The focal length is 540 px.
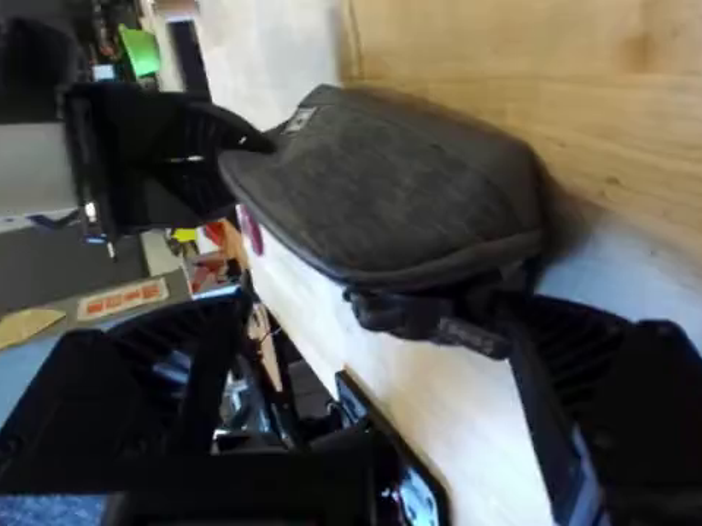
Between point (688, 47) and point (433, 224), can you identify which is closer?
point (688, 47)

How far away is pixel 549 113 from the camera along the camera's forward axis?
0.20 metres

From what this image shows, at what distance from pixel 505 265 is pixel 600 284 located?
36mm

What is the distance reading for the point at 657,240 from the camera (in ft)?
0.57

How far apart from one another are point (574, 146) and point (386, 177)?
0.248ft

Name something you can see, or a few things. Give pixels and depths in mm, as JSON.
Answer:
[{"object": "bag", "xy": [402, 192], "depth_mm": 219}]

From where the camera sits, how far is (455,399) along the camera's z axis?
1.138 ft

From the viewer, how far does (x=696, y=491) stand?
96 millimetres

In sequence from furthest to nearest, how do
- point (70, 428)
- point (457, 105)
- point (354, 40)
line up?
point (354, 40), point (457, 105), point (70, 428)

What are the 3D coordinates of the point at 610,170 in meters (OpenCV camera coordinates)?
(0.090, -0.032, 0.182)

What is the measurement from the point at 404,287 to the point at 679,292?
90 millimetres

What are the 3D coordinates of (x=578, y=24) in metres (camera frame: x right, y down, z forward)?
(0.077, -0.081, 0.178)

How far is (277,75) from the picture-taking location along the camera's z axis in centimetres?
52.6

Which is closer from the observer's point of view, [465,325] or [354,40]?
[465,325]

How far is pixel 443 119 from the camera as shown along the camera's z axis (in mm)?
251

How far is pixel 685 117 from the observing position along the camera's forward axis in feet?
0.50

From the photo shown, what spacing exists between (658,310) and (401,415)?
29.9cm

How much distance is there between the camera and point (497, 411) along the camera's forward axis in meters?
0.30
